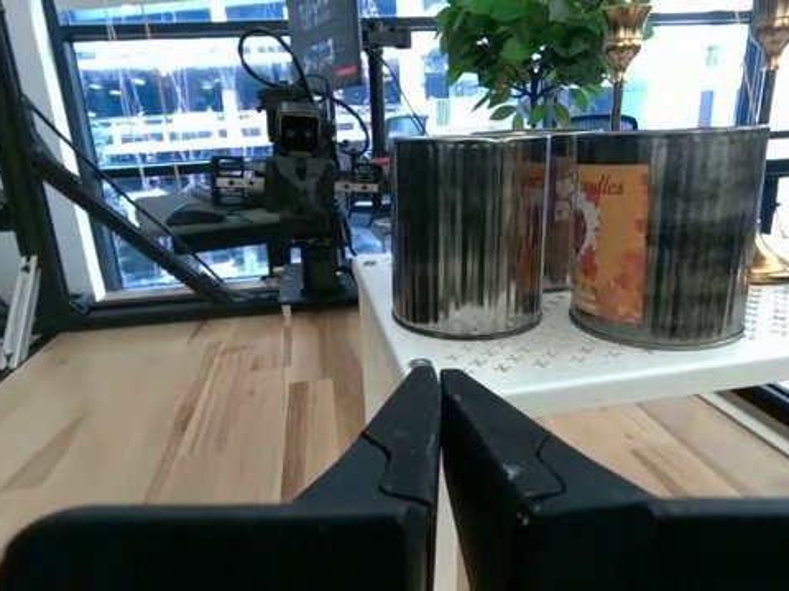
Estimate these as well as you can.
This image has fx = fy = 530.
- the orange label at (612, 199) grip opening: 3.2 cm
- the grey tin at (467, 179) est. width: 6.8 cm
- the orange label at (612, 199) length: 6.7 cm
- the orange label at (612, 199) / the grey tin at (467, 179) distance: 6.1 cm
